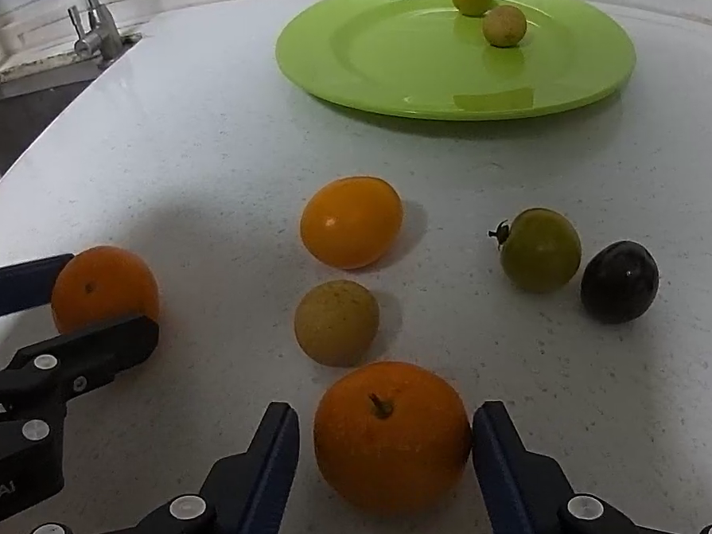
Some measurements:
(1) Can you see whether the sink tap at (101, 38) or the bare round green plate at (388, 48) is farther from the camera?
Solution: The sink tap
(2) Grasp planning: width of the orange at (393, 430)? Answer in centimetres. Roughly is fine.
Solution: 4 centimetres
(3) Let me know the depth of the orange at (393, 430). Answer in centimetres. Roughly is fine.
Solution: 11 centimetres
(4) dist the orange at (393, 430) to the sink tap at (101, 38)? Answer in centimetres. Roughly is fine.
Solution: 46 centimetres
